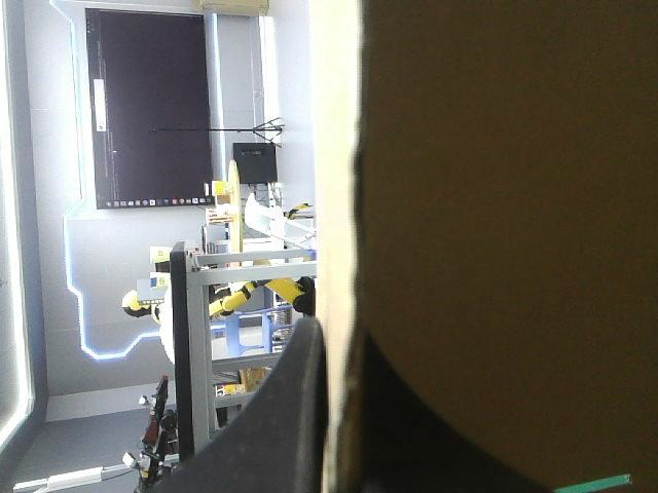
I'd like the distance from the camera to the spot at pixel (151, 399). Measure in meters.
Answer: 2.758m
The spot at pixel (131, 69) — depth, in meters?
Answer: 5.617m
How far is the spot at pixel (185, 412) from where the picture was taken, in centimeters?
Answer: 181.9cm
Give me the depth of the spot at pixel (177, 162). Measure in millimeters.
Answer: 5852mm
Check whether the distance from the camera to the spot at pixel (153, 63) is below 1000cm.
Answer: Yes
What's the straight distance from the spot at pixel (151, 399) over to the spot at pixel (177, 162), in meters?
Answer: 3.581m
